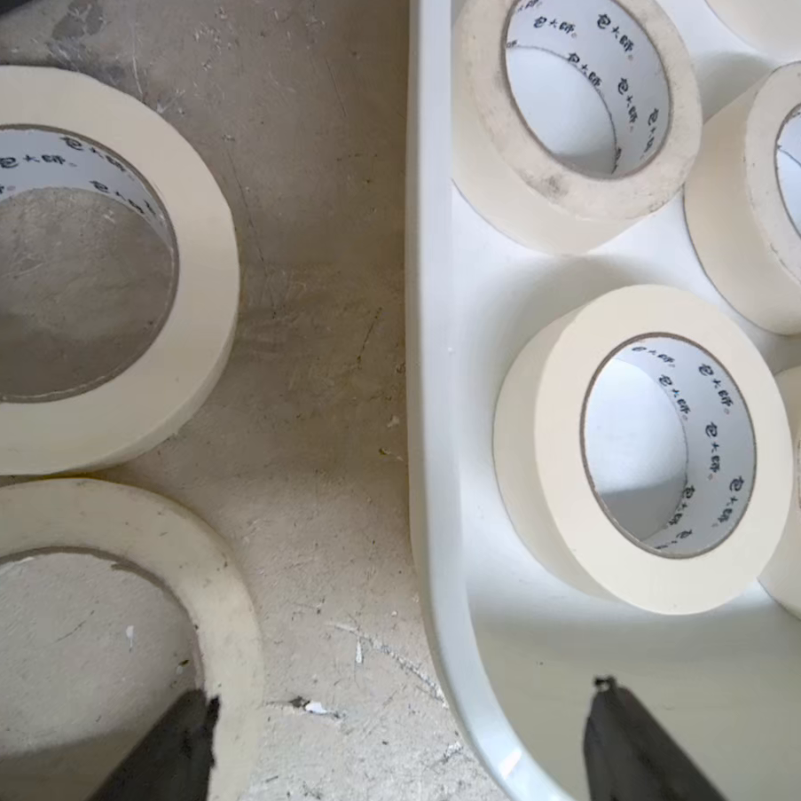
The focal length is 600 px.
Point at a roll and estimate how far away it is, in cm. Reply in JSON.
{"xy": [671, 554], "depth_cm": 22.0}
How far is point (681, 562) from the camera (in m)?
0.220
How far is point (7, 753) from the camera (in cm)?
18.6
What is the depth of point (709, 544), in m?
0.228
